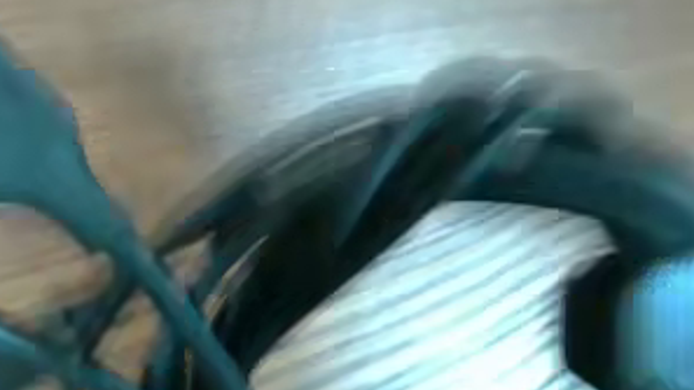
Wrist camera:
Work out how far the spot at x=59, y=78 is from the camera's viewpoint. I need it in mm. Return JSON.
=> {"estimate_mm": 213}
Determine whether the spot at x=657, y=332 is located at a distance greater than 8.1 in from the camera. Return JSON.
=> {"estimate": false}
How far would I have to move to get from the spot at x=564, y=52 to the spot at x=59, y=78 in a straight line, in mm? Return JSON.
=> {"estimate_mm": 206}
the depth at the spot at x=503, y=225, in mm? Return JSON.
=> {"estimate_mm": 302}
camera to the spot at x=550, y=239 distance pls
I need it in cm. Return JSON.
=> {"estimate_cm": 31.7}
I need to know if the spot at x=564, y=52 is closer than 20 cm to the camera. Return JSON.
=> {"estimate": false}
